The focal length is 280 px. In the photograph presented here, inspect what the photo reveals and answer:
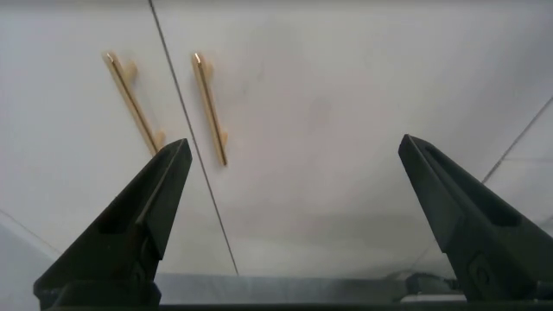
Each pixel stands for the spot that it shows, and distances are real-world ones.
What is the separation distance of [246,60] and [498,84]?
25.0 cm

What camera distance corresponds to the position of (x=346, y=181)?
41.1 cm

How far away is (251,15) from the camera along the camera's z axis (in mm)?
229

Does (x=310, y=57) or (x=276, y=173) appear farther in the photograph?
(x=276, y=173)

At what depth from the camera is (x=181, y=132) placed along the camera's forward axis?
339mm

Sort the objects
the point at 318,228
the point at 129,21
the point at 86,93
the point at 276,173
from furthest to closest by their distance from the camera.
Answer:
the point at 318,228
the point at 276,173
the point at 86,93
the point at 129,21

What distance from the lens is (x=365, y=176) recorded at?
40.0cm

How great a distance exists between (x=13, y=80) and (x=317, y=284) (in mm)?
772

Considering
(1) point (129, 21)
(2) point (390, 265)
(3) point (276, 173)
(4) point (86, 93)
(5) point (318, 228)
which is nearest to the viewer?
(1) point (129, 21)

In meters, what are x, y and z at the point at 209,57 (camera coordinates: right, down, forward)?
(-0.063, -0.093, 0.260)

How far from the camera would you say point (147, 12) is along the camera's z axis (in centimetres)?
22.9

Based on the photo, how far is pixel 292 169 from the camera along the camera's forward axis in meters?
0.392

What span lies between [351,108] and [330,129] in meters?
0.037

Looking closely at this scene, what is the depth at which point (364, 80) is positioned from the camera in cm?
27.6

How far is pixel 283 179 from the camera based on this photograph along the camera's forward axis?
410mm

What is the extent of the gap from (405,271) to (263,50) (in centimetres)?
70.4

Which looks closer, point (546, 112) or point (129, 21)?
point (129, 21)

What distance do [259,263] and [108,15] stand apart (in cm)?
61.5

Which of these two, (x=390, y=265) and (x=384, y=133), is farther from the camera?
(x=390, y=265)

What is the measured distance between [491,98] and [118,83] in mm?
380

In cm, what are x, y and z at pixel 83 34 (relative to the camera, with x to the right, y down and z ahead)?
(-17.2, -10.9, 24.4)

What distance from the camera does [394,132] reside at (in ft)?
1.083

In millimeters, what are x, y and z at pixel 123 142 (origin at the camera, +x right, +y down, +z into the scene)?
(-198, -19, 356)
